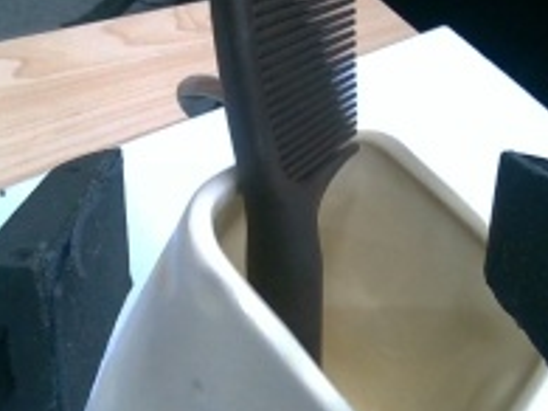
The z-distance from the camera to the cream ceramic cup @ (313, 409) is 11.0 cm.
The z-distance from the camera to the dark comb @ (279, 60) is 10.8 cm.
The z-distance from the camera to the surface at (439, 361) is 18.5 cm.
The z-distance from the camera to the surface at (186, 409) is 14.0 cm.
